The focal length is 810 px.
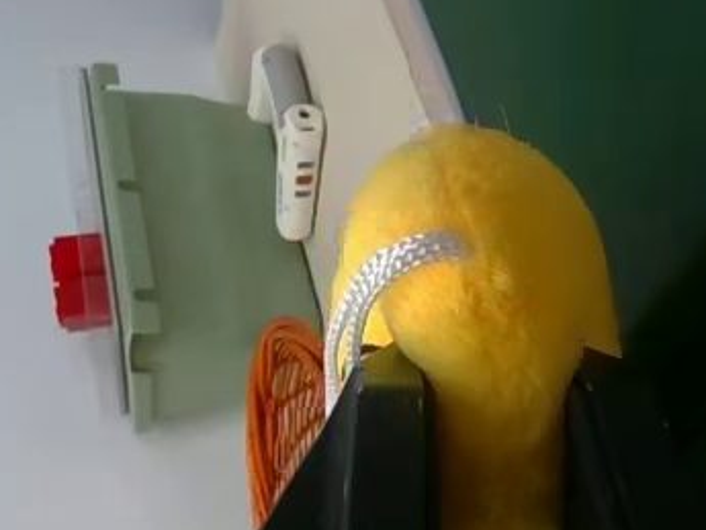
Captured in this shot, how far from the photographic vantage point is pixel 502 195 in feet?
0.276

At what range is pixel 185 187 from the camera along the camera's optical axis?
1.898 ft

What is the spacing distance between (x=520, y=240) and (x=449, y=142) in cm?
1.5

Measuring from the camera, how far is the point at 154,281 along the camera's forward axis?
0.535 meters

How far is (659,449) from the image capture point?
0.070 meters

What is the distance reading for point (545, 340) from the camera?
0.078 meters

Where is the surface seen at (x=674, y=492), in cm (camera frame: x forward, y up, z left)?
(6.6, -1.9, -2.7)

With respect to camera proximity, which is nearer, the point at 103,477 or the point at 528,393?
the point at 528,393

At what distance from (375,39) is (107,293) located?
279mm

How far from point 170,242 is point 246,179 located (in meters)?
0.078

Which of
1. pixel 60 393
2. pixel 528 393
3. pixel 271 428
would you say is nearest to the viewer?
pixel 528 393

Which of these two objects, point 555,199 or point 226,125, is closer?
point 555,199

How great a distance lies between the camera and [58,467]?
0.589m

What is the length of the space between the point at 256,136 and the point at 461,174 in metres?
0.547

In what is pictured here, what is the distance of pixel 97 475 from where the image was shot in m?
0.588

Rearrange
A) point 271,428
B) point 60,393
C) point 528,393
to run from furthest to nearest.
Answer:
point 60,393 → point 271,428 → point 528,393

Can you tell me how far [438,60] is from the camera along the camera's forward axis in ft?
0.680

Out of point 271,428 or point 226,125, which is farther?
point 226,125

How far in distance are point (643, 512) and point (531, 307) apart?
0.075 ft

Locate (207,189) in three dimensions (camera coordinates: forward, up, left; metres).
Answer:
(0.583, 0.053, 0.102)

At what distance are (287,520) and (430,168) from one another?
40mm

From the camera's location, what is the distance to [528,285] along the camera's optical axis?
79 millimetres

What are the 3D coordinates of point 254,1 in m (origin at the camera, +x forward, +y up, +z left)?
(0.690, 0.219, 0.080)
